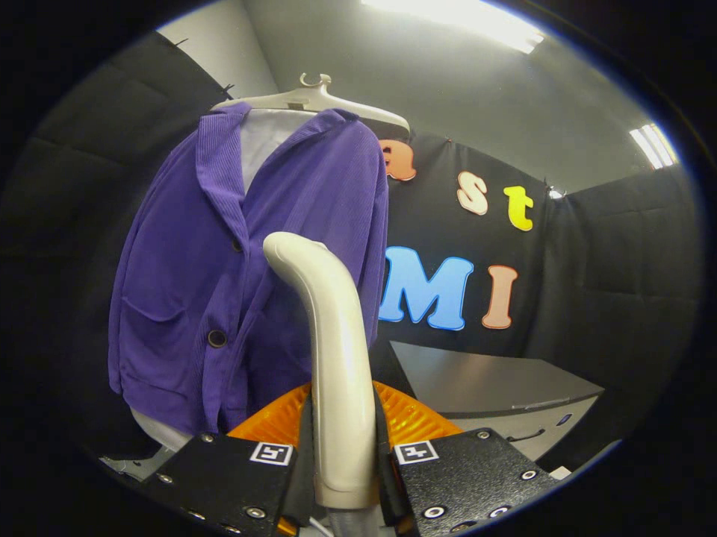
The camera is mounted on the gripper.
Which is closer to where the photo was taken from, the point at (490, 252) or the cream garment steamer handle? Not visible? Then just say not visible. cream garment steamer handle
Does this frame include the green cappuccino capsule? nope
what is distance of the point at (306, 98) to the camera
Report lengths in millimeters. 319
